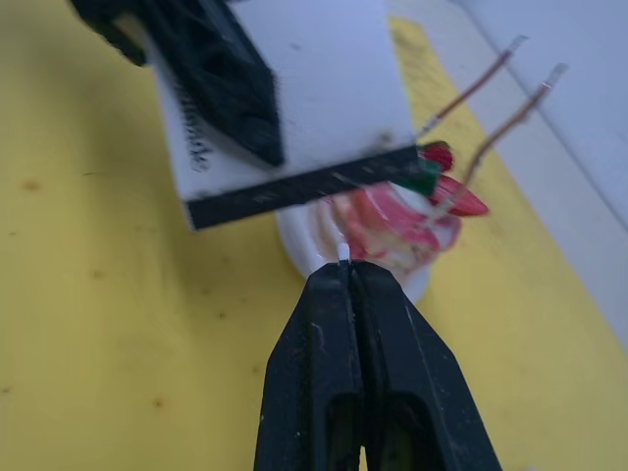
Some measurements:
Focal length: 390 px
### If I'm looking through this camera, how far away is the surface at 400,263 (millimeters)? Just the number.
223

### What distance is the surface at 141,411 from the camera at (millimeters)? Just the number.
167

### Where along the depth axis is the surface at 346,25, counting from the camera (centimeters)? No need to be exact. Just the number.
13

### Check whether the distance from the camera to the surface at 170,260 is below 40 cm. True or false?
True

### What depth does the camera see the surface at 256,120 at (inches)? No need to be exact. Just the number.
5

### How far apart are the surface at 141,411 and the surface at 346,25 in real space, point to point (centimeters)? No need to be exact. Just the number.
18

